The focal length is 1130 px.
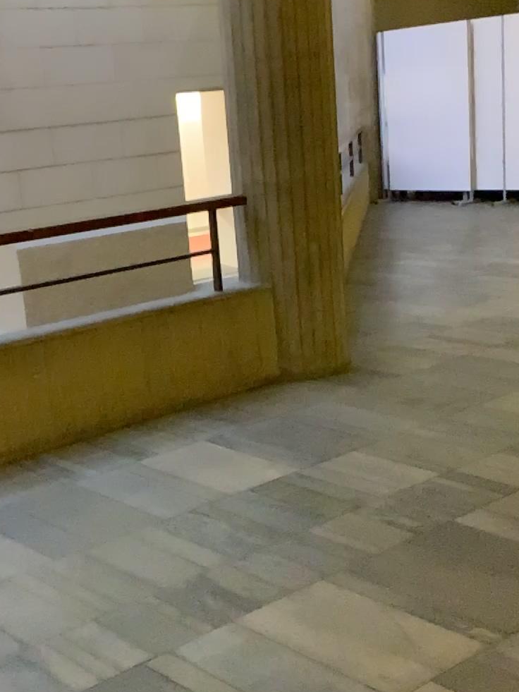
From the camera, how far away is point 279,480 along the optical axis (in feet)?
13.7

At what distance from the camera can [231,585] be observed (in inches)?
131

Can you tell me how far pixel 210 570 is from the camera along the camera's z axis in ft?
11.3

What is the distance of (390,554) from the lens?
345cm

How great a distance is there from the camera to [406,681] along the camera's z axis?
271 cm

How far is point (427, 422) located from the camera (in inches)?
187

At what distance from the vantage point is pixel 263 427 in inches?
191

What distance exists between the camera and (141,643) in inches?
118
